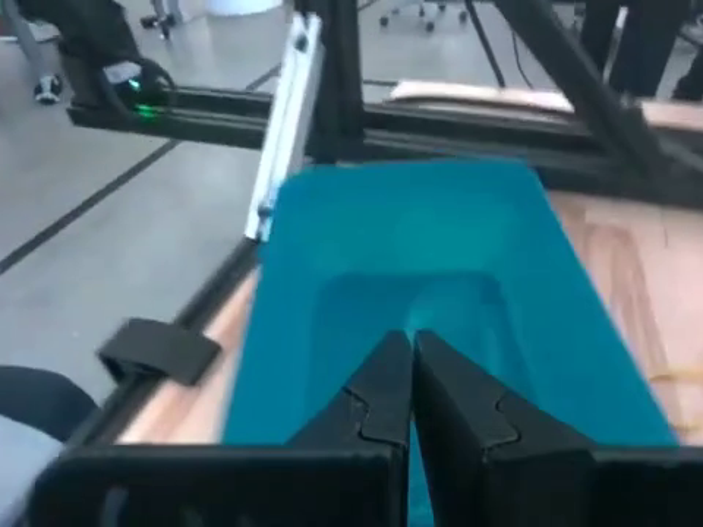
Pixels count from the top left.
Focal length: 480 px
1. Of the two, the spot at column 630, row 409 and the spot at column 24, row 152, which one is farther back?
Farther: the spot at column 24, row 152
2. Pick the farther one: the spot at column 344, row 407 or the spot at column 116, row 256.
The spot at column 116, row 256 sits farther back.
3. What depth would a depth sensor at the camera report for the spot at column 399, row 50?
It's about 3052 mm away.
